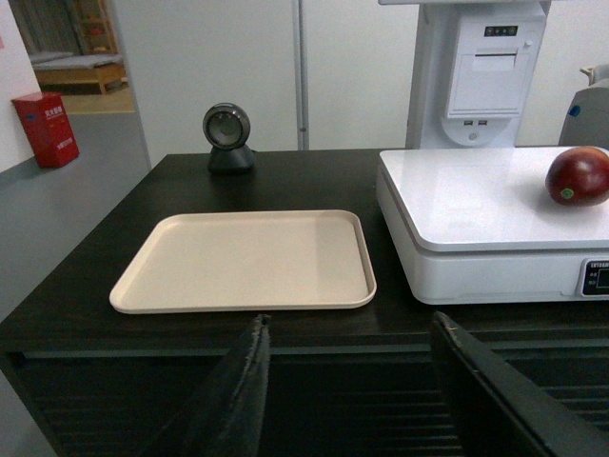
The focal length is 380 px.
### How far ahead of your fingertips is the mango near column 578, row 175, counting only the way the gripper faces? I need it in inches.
Around 11.4 in forward.

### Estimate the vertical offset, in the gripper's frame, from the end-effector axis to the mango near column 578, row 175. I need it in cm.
You'd move 7.4 cm down.

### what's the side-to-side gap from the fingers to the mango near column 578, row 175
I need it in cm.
It's 26.4 cm to the right.

